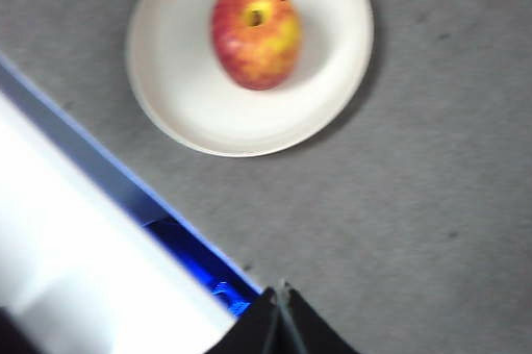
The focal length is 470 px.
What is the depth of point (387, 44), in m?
0.395
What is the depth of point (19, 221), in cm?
40.1
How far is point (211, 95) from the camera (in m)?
0.396
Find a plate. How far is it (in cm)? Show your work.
Pixel: (183, 87)
Opposite edges: (126, 57), (369, 57)
Apparent size = 369 - 126 = 243 px
Actual size: about 19.9 cm
Depth = focal length * actual size / apparent size = 470 * 19.9 / 243 = 38.5 cm
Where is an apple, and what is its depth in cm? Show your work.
Pixel: (254, 26)
Opposite edges: (211, 35), (301, 35)
Apparent size = 301 - 211 = 90 px
Actual size: about 6.6 cm
Depth = focal length * actual size / apparent size = 470 * 6.6 / 90 = 34.5 cm
